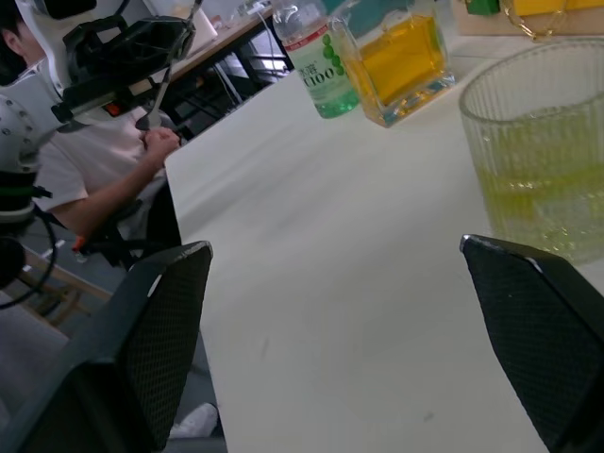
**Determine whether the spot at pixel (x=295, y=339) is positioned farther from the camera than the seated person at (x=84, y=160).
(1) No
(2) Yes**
1

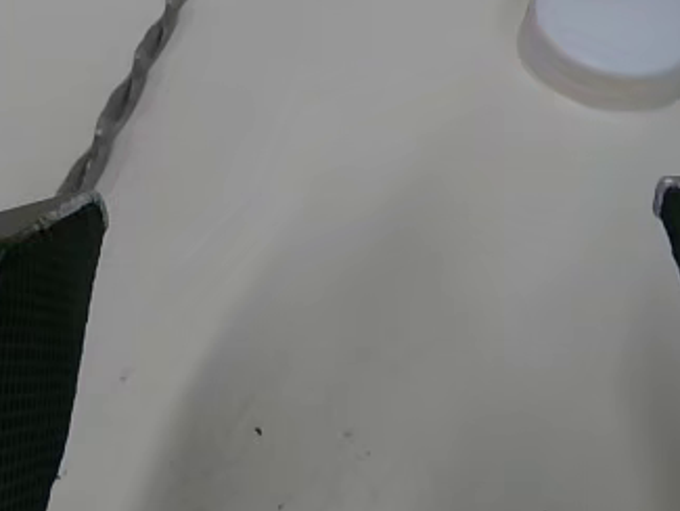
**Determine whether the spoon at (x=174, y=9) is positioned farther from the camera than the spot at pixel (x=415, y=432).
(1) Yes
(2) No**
1

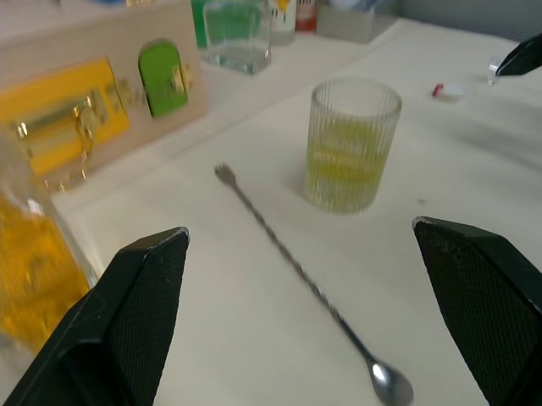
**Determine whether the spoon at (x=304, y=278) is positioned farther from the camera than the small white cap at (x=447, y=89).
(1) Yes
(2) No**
2

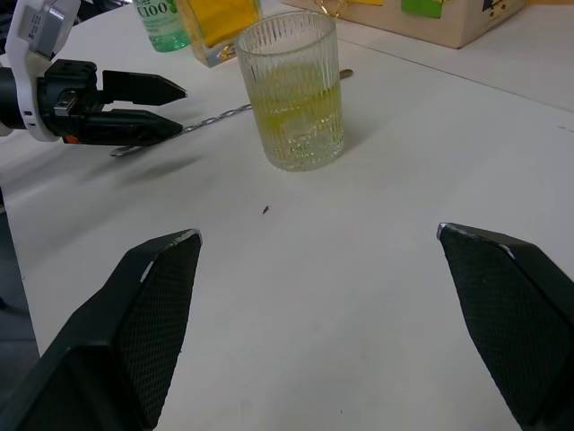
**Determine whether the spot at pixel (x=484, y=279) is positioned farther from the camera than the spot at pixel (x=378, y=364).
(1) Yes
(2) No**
2

